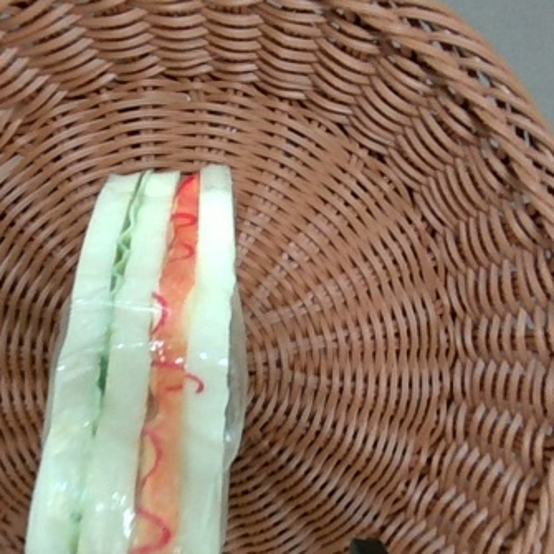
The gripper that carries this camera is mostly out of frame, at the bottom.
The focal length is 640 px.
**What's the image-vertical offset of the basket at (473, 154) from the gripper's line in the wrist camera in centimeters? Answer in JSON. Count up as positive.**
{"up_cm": 10.7}

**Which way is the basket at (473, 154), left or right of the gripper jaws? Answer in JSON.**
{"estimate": "right"}

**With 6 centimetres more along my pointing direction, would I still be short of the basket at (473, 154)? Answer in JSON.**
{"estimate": true}

